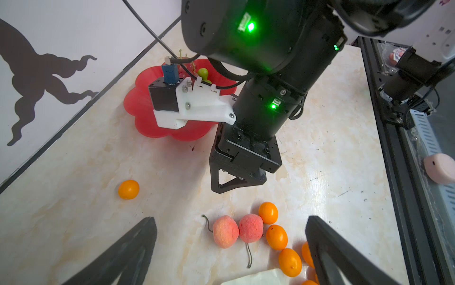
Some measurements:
Would a 5.8 inches advance of the TCP along its approach vector fall short of the red flower-shaped fruit bowl @ <138, 105>?
Yep
State the lateral offset of the red flower-shaped fruit bowl @ <138, 105> with respect to the gripper tips. In inches, please.
left: 8.0
